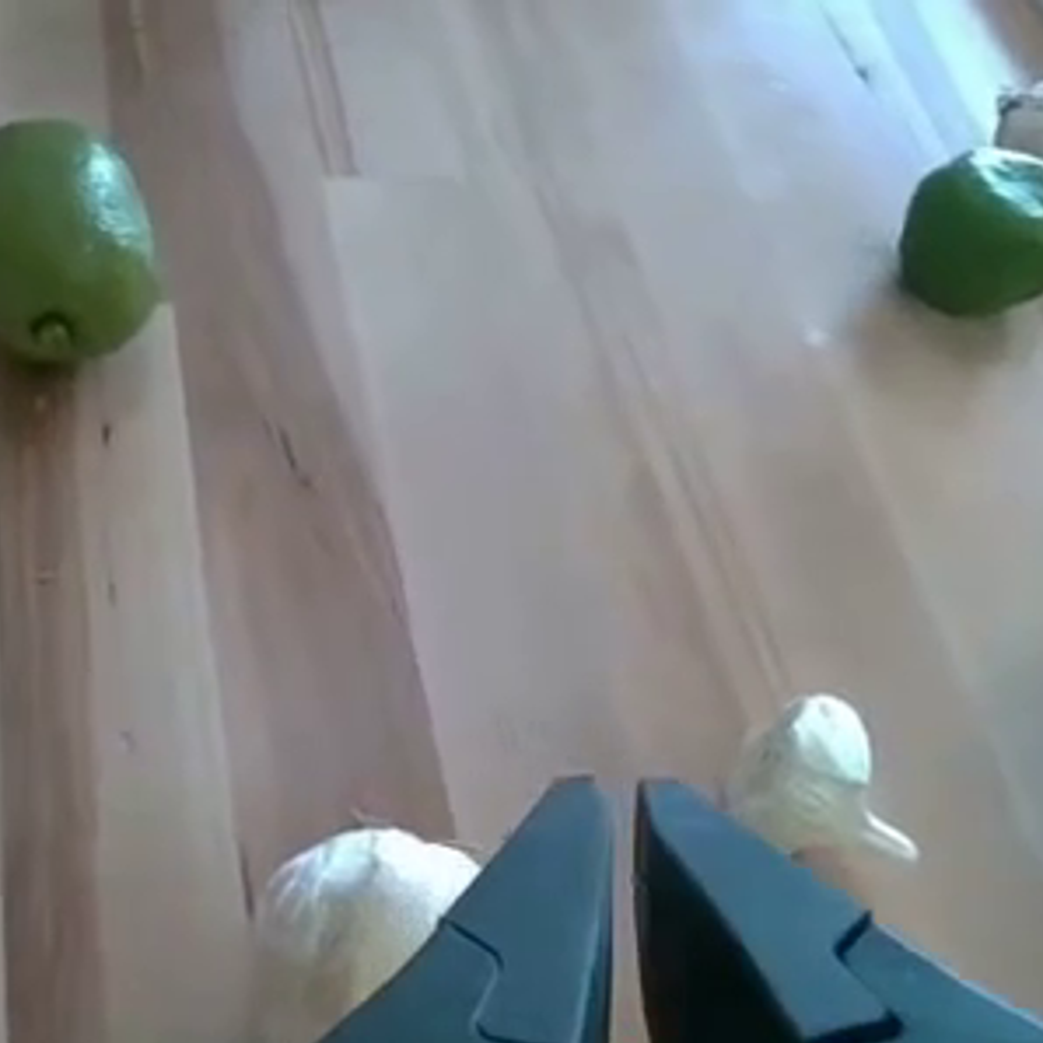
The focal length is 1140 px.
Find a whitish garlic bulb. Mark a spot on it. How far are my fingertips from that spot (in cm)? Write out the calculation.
Where the fingertips would meet: at (642, 826), depth ≈ 10.9 cm
Whitish garlic bulb: at (351, 908), depth ≈ 18.5 cm
Forward = object depth − fingertip depth = 18.5 − 10.9 = 7.6 cm
Right of the fingertips ≈ -4.0 cm
Down from the fingertips ≈ 2.6 cm
Total distance = √(forward² + right² + down²) = √(7.6² + (-4.0)² + 2.6²) = 9.0 cm
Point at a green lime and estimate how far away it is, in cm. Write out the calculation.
Location: (47, 229)
Edge pixels: (27, 124), (71, 361)
Size in the image = √((71 − 27)² + (361 − 124)²) = 241 px
Physical size ≈ 5.2 cm
Depth = focal length × physical size ÷ size in the image = 1140 × 5.2 ÷ 241 = 24.6 cm
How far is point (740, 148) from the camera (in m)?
0.372
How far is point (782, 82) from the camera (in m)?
0.396
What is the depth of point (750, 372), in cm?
32.2
